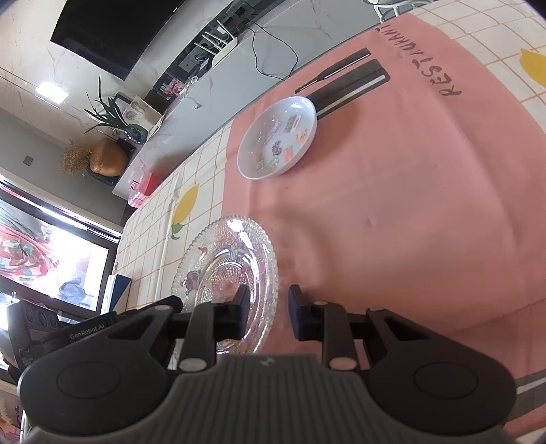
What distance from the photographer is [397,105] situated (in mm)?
156

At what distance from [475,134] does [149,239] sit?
17.24 inches

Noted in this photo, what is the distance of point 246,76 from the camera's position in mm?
1126

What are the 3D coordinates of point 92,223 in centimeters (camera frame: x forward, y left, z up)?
(194.4, 160.6, 6.0)

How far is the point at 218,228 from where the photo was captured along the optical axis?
23.1 cm

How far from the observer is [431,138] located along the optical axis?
0.13m

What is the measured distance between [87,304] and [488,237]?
9.433ft

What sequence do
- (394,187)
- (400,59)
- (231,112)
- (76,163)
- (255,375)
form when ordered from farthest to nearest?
(76,163) > (231,112) > (400,59) > (394,187) > (255,375)

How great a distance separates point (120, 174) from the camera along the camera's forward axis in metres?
1.83

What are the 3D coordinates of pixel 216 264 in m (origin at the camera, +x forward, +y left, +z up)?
(0.229, 0.047, -0.031)

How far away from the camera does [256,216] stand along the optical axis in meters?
0.22

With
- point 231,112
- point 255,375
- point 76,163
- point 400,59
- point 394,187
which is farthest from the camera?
point 76,163

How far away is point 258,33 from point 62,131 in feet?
6.04

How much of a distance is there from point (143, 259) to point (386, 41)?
452 mm

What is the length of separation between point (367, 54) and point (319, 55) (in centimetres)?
105.1

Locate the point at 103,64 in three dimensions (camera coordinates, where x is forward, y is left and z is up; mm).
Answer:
(1052, 995, 996)

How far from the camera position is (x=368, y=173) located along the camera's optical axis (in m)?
0.16

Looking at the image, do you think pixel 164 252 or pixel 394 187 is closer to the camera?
pixel 394 187

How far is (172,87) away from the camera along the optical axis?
1.40 m

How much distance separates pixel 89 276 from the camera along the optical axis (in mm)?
2189

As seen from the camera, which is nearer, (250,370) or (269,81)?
(250,370)

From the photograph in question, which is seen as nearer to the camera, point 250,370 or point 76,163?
point 250,370

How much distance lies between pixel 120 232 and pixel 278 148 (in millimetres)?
2361
